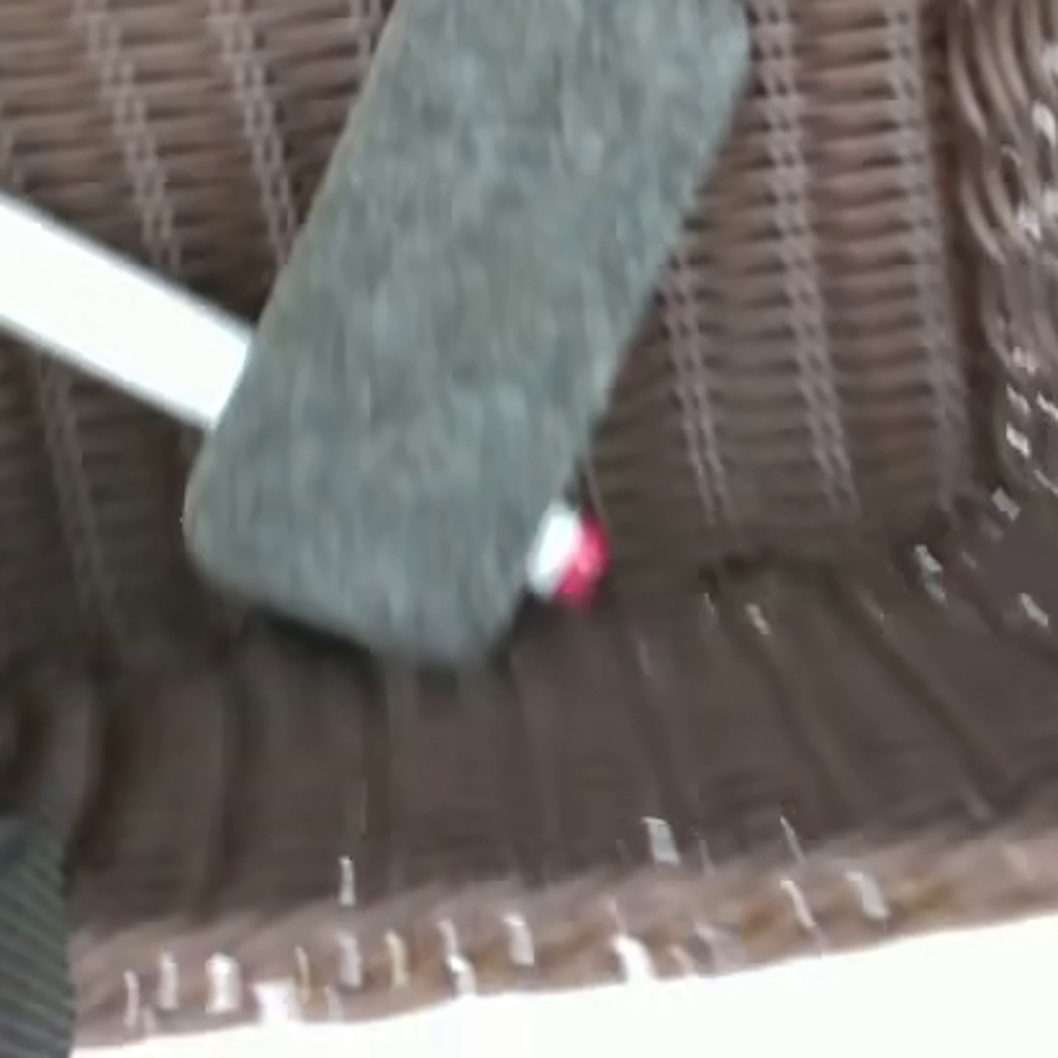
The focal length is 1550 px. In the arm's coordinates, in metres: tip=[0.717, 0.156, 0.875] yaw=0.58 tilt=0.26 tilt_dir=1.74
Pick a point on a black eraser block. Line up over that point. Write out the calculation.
Black eraser block: at (471, 268)
Where the gripper would land: (492, 568)
Gap right in the picture ≈ -0.002 m
Gap up in the picture ≈ 0.044 m
Picture right, in the arm's axes = (cos(yaw), sin(yaw)) = (cos(0.58), sin(0.58)) = (0.836, 0.548)
Picture up, in the arm's axes = (-sin(yaw), cos(yaw)) = (-0.548, 0.836)
Move = gap right × picture right + gap up × picture up = -0.002 × (0.836, 0.548) + 0.044 × (-0.548, 0.836) = (-0.026, 0.036) m
New position = tip + move = (0.717, 0.156) + (-0.026, 0.036) = (0.691, 0.192) m
Length of the move = √((-0.026)² + 0.036²) = 0.044 m
Lined up before the move (within 0.02 m)? 0.044 ≥ 0.02, so no
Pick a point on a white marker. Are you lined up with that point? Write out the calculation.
White marker: at (50, 278)
Where the gripper would land: (492, 568)
Gap right in the picture ≈ -0.063 m
Gap up in the picture ≈ 0.042 m
Picture right, in the arm's axes = (cos(yaw), sin(yaw)) = (cos(0.58), sin(0.58)) = (0.836, 0.548)
Picture up, in the arm's axes = (-sin(yaw), cos(yaw)) = (-0.548, 0.836)
Move = gap right × picture right + gap up × picture up = -0.063 × (0.836, 0.548) + 0.042 × (-0.548, 0.836) = (-0.076, 0.001) m
New position = tip + move = (0.717, 0.156) + (-0.076, 0.001) = (0.641, 0.157) m
Length of the move = √((-0.076)² + 0.001²) = 0.076 m
Lined up (within 0.02 m)? 0.076 ≥ 0.02, so no
